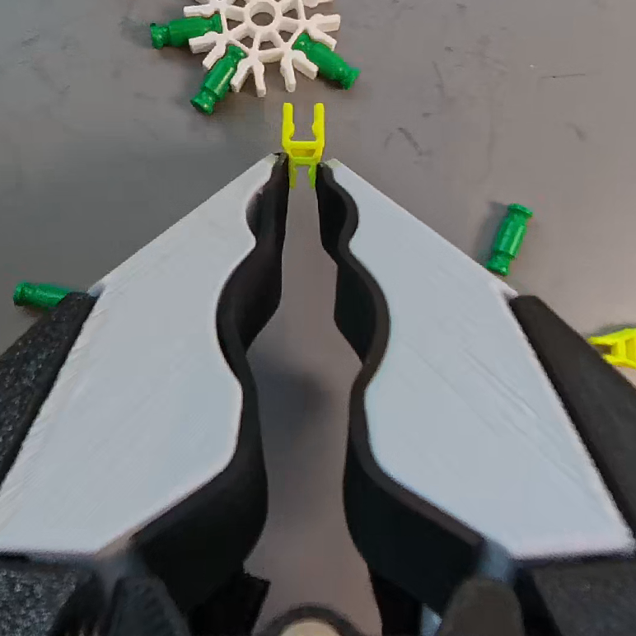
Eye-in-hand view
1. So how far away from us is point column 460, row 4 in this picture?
Point column 460, row 4 sits about 16.3 cm away.
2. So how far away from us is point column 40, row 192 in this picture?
Point column 40, row 192 sits about 15.7 cm away.
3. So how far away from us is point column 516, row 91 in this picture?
Point column 516, row 91 sits about 16.4 cm away.
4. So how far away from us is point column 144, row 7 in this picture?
Point column 144, row 7 sits about 15.8 cm away.
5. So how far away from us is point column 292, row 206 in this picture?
Point column 292, row 206 sits about 16.1 cm away.
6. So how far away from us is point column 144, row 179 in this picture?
Point column 144, row 179 sits about 15.9 cm away.
